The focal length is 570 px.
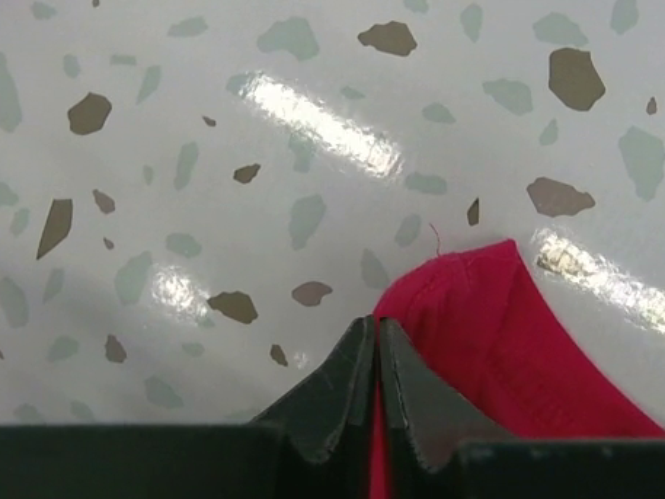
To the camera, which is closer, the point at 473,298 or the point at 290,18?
the point at 473,298

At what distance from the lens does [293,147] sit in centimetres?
20.1

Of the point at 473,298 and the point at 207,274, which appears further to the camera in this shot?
the point at 207,274

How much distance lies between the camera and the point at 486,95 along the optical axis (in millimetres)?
183

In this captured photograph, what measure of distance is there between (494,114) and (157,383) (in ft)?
0.506

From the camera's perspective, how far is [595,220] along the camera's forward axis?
0.575 feet

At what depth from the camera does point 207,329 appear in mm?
212

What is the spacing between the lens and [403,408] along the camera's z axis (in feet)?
0.284

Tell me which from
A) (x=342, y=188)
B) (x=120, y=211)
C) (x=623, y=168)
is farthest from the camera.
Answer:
(x=120, y=211)

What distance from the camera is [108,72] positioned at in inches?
8.61

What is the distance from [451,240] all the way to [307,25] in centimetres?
8.8

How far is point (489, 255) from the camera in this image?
178mm

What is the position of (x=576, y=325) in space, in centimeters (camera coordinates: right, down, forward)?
(7.9, 2.4, 17.8)

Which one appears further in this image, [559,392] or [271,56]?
[271,56]

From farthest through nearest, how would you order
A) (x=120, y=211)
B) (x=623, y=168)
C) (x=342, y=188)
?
(x=120, y=211)
(x=342, y=188)
(x=623, y=168)

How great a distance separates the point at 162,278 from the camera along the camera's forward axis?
0.216 m

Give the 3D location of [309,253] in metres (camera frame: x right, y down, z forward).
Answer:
(-0.008, 0.002, 0.201)

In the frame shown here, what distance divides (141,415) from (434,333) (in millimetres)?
117

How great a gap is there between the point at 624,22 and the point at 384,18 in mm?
76

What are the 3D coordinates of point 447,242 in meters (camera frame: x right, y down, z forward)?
(0.038, -0.002, 0.188)

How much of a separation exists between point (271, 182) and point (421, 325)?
0.072 metres

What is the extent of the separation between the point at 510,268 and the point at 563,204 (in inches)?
1.08

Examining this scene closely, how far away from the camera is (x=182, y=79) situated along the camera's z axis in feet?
0.692
